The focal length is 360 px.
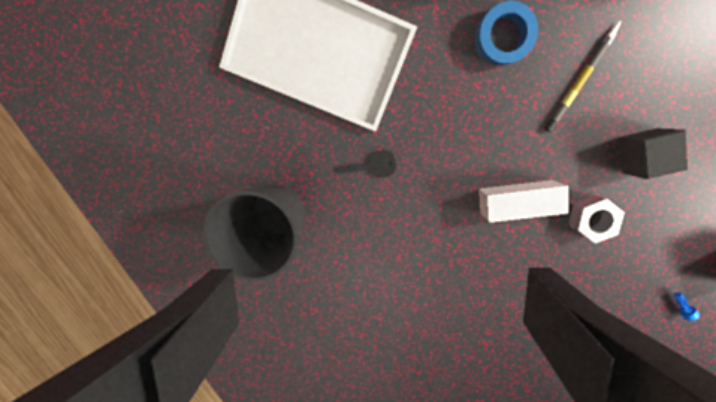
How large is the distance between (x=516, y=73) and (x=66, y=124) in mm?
440

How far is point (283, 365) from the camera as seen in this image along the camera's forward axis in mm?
424

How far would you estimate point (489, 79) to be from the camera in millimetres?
336

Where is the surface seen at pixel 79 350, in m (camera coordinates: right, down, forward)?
(-0.872, 0.474, 1.194)

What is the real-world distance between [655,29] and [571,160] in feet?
0.440

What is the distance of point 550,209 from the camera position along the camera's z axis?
32.9 centimetres

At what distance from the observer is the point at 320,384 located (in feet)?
1.402

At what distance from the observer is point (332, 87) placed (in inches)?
13.55

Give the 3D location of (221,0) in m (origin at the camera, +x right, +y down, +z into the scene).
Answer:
(-0.122, -0.182, 0.336)

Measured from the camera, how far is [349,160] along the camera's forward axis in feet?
1.190

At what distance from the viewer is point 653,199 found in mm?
351

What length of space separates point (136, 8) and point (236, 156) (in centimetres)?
15.7

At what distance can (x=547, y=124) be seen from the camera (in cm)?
33.7
